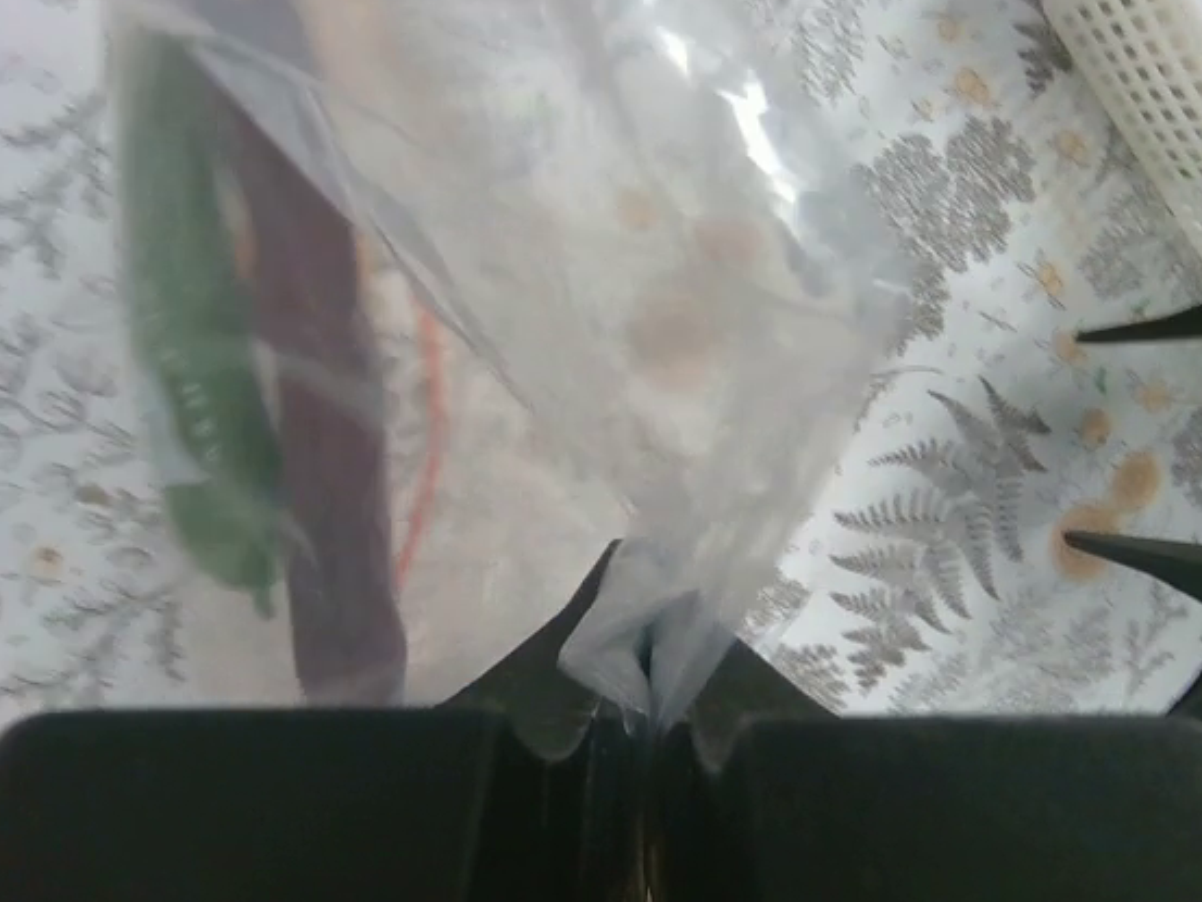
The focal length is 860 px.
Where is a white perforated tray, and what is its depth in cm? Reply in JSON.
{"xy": [1135, 5], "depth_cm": 31.4}
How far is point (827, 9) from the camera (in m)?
0.35
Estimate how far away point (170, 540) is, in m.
0.32
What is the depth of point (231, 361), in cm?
30.6
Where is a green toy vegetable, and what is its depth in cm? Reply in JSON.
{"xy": [207, 429], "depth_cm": 30.8}
